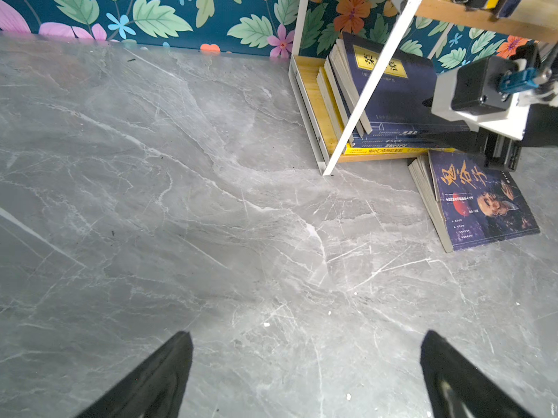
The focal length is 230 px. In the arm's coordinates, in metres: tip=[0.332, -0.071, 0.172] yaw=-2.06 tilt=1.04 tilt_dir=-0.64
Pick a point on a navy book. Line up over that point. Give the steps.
Navy book: pixel (487, 214)
Going straight down, the gripper lands at: (264, 358)
Offset right in the picture ≈ 0.344 m
Offset up in the picture ≈ 0.189 m
Picture right, in the arm's axes = (cos(yaw), sin(yaw)) = (cos(-2.06), sin(-2.06)) = (-0.470, -0.883)
Picture up, in the arm's axes = (-sin(yaw), cos(yaw)) = (0.883, -0.470)
Move = offset right × picture right + offset up × picture up = 0.344 × (-0.470, -0.883) + 0.189 × (0.883, -0.470) = (0.005, -0.393) m
New position = tip + move = (0.332, -0.071) + (0.005, -0.393) = (0.337, -0.464) m
Length of the move = √(0.005² + (-0.393)²) = 0.393 m
Lined up already (within 0.02 m)? 0.393 ≥ 0.02, so no
